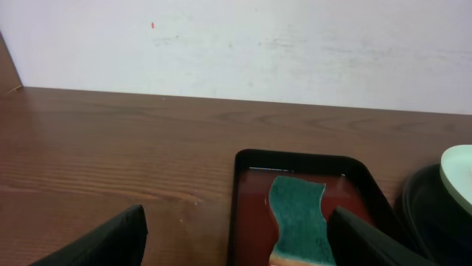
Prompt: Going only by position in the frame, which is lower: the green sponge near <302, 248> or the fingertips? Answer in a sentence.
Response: The green sponge near <302, 248> is lower in the frame.

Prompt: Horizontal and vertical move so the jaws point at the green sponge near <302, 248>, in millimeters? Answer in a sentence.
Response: The end effector points straight at the green sponge near <302, 248> after shifting 64 millimeters right and 132 millimeters down.

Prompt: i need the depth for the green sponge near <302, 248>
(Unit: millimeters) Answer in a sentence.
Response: The z-distance from the camera to the green sponge near <302, 248> is 234 millimeters.

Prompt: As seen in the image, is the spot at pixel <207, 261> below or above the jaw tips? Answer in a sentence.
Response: The spot at pixel <207, 261> appears below the jaw tips in the image.

